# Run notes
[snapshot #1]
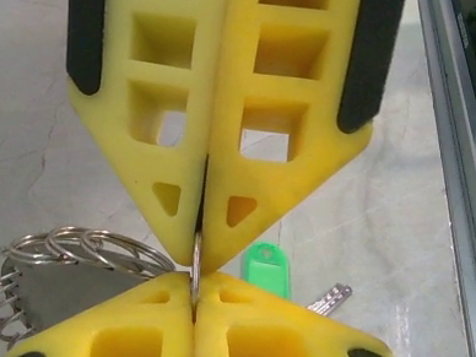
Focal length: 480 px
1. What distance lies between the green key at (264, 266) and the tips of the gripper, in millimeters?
159mm
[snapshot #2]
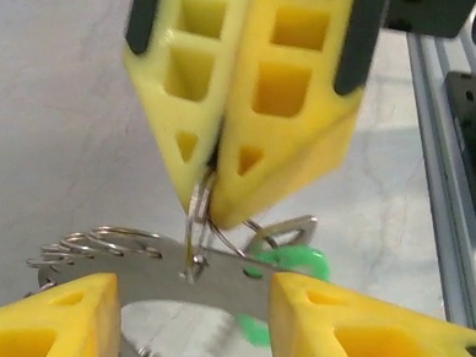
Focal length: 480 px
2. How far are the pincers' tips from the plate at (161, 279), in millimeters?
16mm
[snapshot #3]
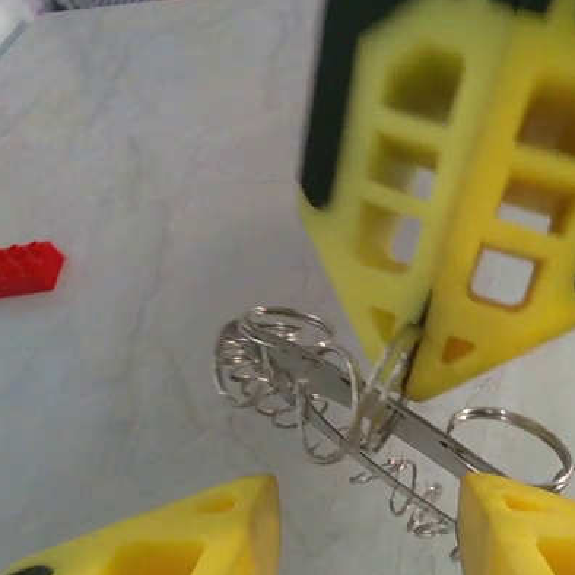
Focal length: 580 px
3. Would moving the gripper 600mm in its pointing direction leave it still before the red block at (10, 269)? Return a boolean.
false
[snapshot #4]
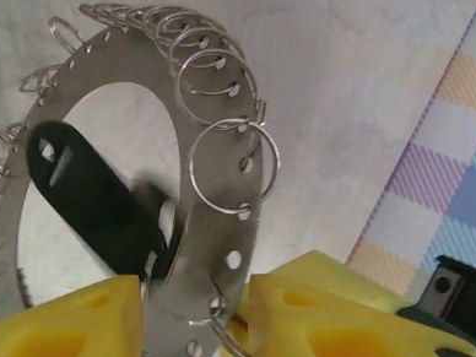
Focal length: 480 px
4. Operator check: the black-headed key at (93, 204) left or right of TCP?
left
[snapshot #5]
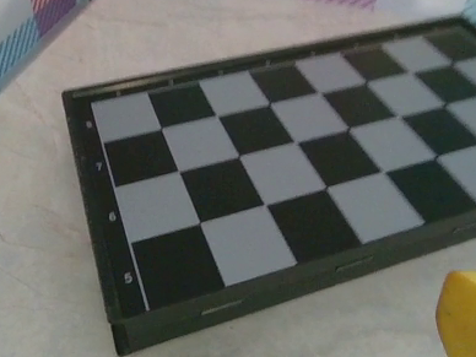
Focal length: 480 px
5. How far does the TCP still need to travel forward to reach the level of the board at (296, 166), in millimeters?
189mm
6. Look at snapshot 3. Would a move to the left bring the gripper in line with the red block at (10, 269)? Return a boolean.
true
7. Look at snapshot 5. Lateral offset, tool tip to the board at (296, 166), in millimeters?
right 65mm
